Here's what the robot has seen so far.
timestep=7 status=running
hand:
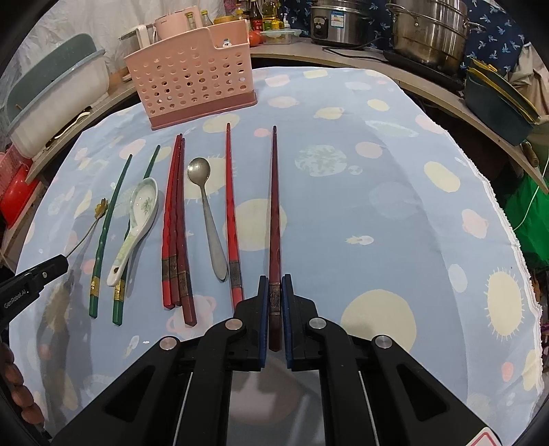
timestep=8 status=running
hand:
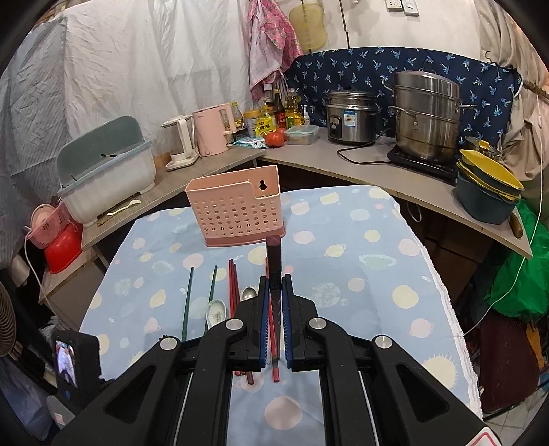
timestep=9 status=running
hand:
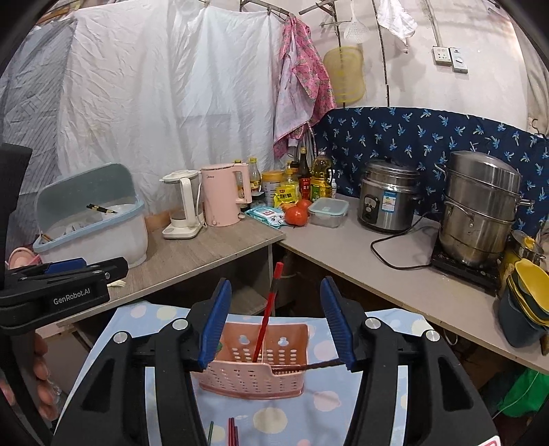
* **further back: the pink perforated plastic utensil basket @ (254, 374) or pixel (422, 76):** pixel (422, 76)
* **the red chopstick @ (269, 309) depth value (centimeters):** 26.0
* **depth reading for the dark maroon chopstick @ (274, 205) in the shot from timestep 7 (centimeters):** 17.2
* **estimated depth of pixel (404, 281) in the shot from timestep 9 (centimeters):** 49.9
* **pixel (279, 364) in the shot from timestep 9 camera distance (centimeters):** 31.8
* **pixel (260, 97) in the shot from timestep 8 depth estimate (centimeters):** 117.1
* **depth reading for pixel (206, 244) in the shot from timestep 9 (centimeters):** 68.0
